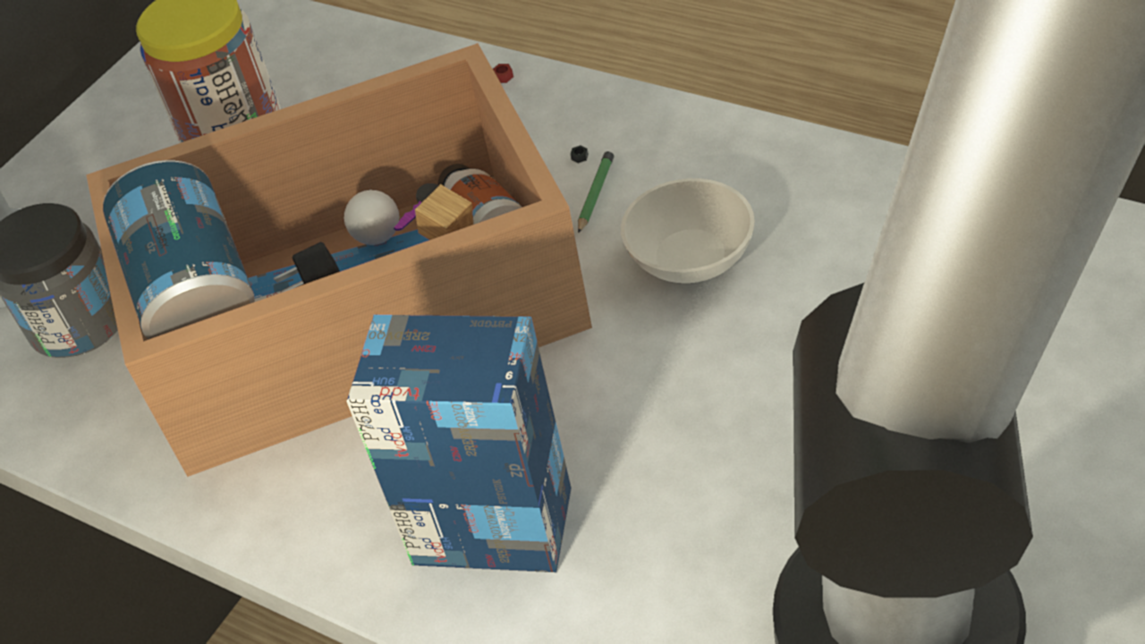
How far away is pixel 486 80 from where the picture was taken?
1.076 m

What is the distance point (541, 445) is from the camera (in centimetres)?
87.8

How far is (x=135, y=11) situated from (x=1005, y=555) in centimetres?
111.1

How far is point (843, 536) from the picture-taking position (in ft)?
2.261

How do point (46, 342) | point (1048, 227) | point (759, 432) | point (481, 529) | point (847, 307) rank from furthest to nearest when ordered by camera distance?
point (46, 342), point (759, 432), point (481, 529), point (847, 307), point (1048, 227)

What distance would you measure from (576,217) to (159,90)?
1.115 feet

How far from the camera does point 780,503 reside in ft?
3.080

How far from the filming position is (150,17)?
1143 mm

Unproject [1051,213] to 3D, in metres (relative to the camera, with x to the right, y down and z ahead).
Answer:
(0.178, -0.040, 0.552)

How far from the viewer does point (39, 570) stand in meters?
1.605

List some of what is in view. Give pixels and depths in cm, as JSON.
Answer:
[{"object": "can", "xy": [173, 247], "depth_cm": 94.4}, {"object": "charger", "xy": [310, 266], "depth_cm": 103.0}]

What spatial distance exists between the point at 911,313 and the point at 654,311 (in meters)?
0.457

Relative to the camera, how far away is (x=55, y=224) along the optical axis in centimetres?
107.3

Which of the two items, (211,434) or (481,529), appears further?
(211,434)

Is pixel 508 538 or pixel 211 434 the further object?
pixel 211 434

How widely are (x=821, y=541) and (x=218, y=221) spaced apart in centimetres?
48.2

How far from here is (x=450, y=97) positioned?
3.657 ft

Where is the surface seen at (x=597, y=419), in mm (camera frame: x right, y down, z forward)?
(17, 66, 1005)
